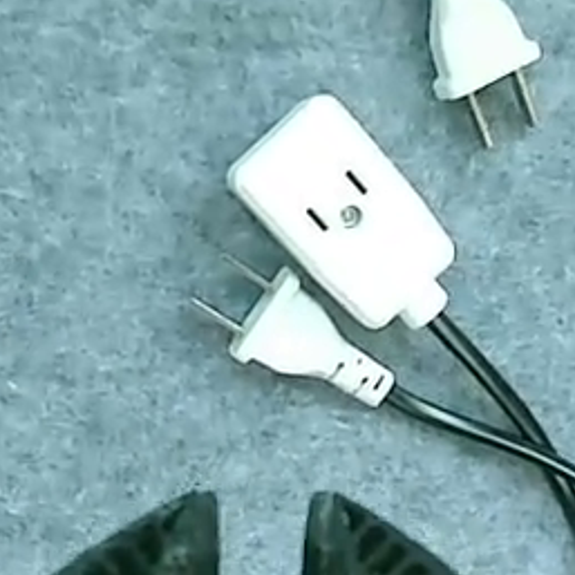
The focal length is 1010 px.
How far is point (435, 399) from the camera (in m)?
0.25
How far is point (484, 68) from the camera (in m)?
0.23
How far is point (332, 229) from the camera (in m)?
0.22
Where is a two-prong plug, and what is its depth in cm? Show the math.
Position in the image: (287, 332)
Endpoints: (266, 365), (325, 310)
Size in the image = sqrt((325 - 266)**2 + (365 - 310)**2) = 81 px
True size ~ 1.9 cm
Depth = focal length * true size / size in the image = 1010 * 1.9 / 81 = 23.7 cm
